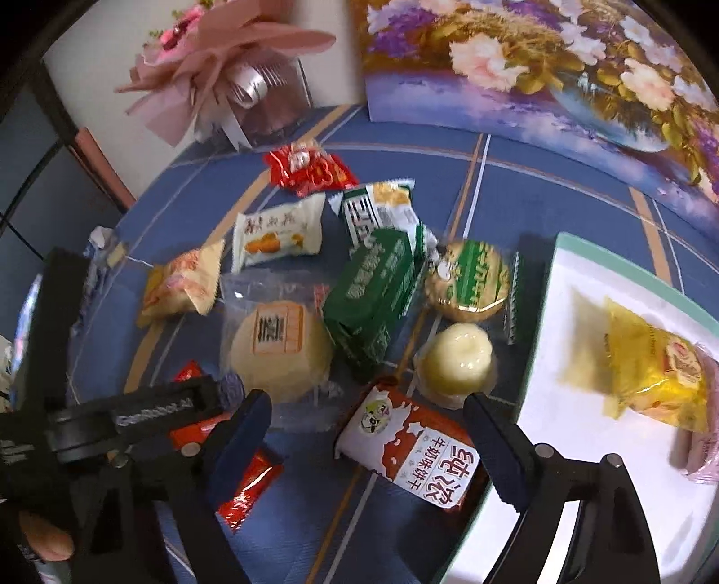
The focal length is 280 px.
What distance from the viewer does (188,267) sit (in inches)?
7.29

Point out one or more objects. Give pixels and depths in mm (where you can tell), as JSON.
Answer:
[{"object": "round biscuit", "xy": [467, 279], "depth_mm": 150}, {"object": "flower painting", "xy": [539, 67]}, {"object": "yellow packet", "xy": [651, 373]}, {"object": "bouquet", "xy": [224, 59]}, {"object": "jelly cup", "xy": [458, 359], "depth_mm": 118}, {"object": "red-and-white milk biscuit packet", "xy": [404, 449], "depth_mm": 109}]

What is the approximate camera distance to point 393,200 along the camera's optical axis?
0.612 ft

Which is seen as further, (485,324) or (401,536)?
(485,324)

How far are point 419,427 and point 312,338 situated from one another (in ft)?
0.23

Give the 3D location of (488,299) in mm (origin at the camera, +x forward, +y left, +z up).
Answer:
(144, -70, 9)

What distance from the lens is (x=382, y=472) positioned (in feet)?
0.35

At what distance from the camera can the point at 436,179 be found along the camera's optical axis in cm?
22.6

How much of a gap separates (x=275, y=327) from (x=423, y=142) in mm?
262

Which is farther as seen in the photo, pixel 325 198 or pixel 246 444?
pixel 325 198

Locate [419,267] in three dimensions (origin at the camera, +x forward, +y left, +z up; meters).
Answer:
(0.170, -0.035, 0.030)

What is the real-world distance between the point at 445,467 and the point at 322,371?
80 millimetres

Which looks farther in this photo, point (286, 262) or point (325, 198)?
point (325, 198)

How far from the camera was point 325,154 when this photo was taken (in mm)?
216

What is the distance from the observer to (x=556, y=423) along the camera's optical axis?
4.67 inches

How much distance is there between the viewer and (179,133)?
0.793 ft

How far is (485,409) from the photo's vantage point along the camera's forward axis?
88 mm

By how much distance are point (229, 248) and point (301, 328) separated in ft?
0.51
